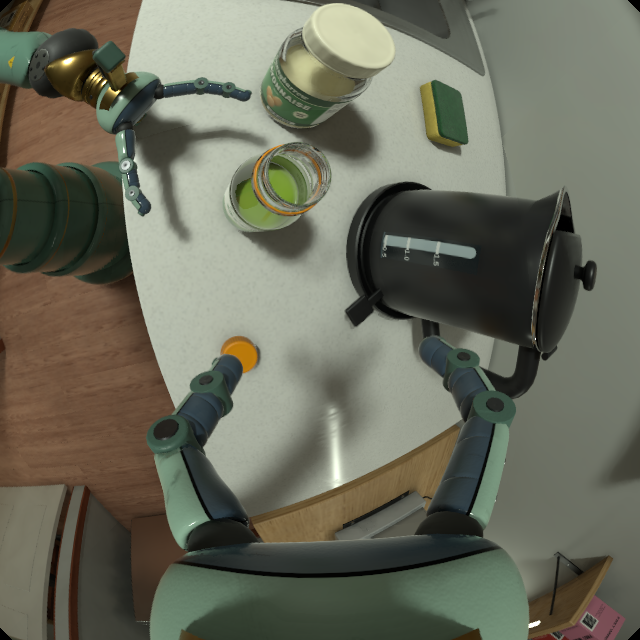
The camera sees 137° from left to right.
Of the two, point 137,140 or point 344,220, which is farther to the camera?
point 344,220

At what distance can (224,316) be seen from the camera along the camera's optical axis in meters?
0.27

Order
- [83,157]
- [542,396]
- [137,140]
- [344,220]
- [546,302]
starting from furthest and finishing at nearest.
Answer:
[83,157] → [542,396] → [344,220] → [137,140] → [546,302]

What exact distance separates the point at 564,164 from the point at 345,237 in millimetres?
437

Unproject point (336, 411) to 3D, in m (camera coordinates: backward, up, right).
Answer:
(-0.375, -0.134, 0.024)

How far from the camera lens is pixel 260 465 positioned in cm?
35.1

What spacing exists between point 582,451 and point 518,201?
54.4 centimetres

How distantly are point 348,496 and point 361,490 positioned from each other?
0.04m

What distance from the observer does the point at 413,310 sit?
272 millimetres

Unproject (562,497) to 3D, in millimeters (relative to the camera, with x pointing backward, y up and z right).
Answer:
(-333, -409, 558)

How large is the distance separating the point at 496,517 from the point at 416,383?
1.982ft

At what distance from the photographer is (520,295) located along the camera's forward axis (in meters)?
0.15

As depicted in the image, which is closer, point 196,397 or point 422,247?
point 196,397

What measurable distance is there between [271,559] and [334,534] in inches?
31.31

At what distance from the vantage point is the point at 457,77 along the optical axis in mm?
285

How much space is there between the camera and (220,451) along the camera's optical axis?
315 mm

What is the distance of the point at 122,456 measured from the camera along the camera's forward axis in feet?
3.63

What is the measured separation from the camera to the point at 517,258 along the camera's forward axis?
0.478ft

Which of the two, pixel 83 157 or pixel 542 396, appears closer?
pixel 542 396

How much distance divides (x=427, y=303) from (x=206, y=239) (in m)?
0.22

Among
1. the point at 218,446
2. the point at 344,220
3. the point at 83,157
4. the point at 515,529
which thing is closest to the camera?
the point at 344,220

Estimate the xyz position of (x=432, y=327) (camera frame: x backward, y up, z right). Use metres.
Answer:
(-0.311, -0.009, 0.139)

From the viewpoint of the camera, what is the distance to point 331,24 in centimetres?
10.2
